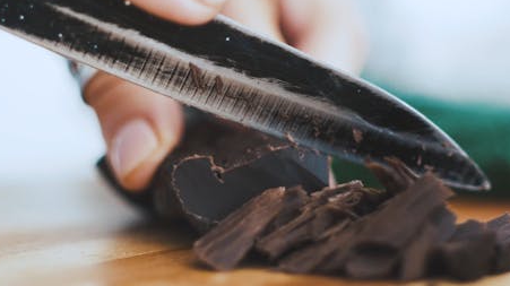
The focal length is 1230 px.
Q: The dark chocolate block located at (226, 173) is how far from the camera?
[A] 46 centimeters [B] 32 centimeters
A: B
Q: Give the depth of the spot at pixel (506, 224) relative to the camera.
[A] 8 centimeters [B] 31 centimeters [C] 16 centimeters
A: B
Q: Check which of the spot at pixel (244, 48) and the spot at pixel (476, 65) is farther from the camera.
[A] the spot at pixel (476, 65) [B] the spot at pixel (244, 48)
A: A
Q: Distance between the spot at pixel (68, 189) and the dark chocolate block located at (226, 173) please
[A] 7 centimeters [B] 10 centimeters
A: B
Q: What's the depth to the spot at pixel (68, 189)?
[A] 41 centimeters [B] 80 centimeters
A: A
